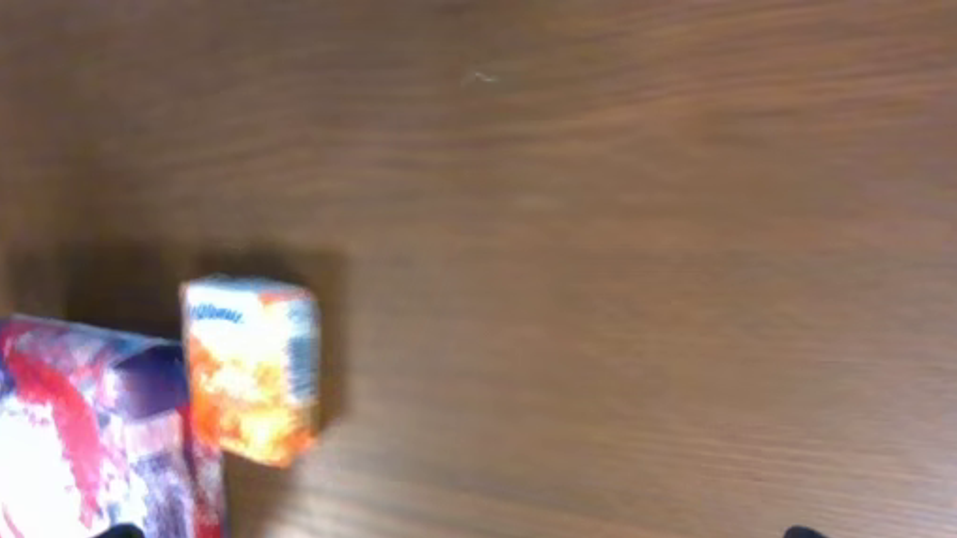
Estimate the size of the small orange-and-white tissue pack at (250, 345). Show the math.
Actual size ≈ 7.9 cm
Edges: (250, 279), (250, 458)
Size in the image = 458 - 279 = 179 px
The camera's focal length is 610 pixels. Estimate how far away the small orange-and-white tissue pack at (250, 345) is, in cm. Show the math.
Depth = focal length × actual size / size in the image = 610 × 7.9 / 179 = 26.9 cm
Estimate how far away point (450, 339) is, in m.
0.241
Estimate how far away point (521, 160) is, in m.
0.214
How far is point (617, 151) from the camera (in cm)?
20.0
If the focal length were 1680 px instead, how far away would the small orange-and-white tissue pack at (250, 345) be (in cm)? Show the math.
Depth = focal length × actual size / size in the image = 1680 × 7.9 / 179 = 74.1 cm
